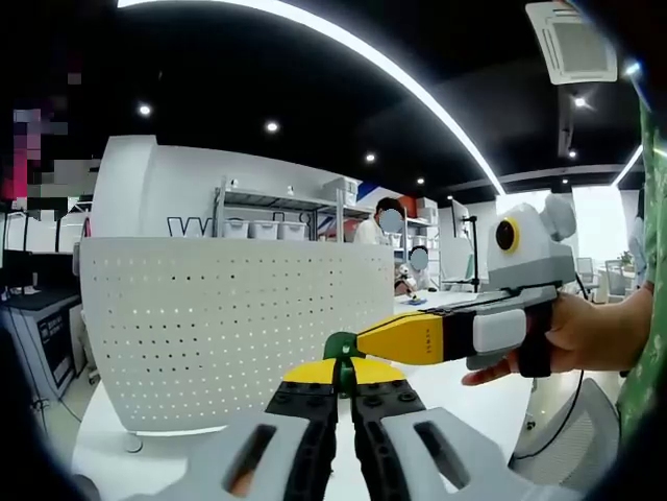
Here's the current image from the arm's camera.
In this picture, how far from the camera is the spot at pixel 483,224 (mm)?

About 4834 millimetres.

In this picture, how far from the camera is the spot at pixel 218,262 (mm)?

About 323 millimetres.

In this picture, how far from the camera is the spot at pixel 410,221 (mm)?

About 4051 millimetres.

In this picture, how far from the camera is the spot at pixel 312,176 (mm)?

About 3327 millimetres.

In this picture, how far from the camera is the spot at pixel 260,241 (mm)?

About 369 millimetres.

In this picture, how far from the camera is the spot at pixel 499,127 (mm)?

About 2284 millimetres.

